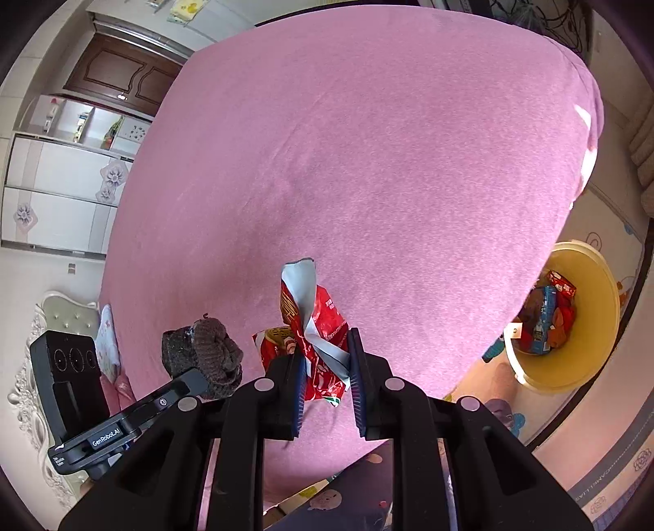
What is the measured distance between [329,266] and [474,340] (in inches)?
6.73

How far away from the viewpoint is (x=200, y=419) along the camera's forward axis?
2.38 inches

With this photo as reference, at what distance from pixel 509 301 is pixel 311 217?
237mm

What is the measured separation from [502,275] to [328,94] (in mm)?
326

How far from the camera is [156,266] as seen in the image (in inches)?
24.50

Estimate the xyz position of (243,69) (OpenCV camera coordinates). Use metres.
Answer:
(-0.216, -0.538, 0.468)

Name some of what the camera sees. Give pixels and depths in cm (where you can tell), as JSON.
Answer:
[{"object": "pink bed", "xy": [368, 163], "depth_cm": 25.5}, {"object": "yellow bin", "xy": [589, 368]}, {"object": "red snack wrapper", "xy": [315, 327], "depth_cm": 11.6}]

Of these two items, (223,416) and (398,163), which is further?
(398,163)

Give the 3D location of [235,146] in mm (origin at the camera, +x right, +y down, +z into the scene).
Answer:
(-176, -248, 421)

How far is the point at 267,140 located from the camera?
0.365 m

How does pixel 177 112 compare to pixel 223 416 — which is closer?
pixel 223 416

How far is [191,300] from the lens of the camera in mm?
469

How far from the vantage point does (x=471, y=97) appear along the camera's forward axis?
0.186m

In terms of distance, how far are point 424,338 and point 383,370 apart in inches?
5.72

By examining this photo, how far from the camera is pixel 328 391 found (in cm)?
10.9

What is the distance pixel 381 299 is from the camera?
237 mm

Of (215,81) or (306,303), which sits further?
(215,81)

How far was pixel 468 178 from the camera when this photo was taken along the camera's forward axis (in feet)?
0.633
